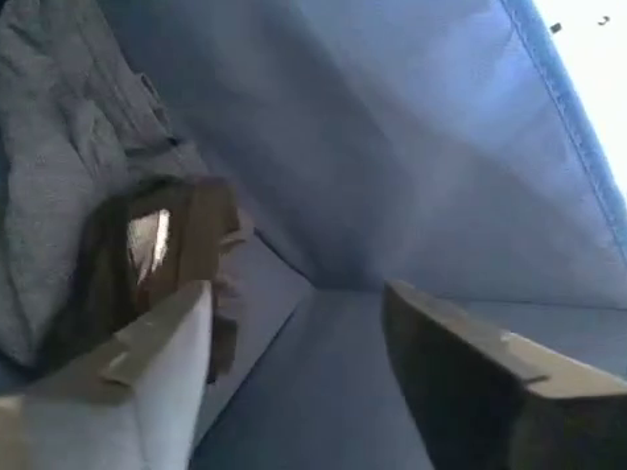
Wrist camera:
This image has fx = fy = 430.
Should the TCP slide left or right to align with the grey garment at pixel [46, 193]?
Answer:
Left
tcp to the grey garment at pixel [46, 193] along the approach axis, how far
Answer:
15.8 cm
